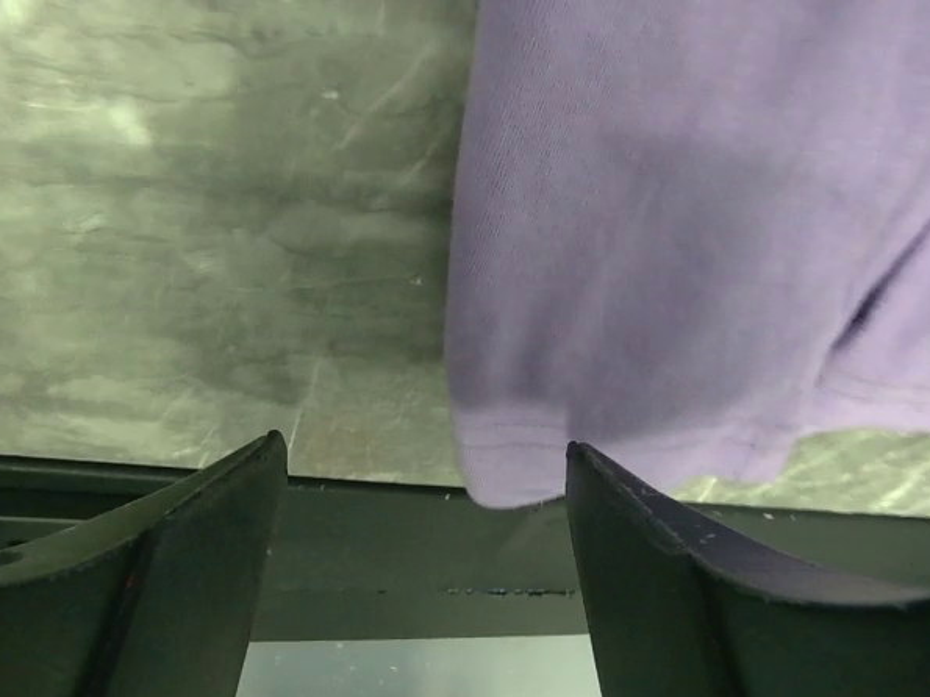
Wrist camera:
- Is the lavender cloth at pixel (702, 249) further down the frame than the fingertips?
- no
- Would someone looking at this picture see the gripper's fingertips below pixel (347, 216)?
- yes
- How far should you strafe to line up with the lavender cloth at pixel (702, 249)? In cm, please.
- 6.1cm to the right
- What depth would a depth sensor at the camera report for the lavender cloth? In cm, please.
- about 13.3cm
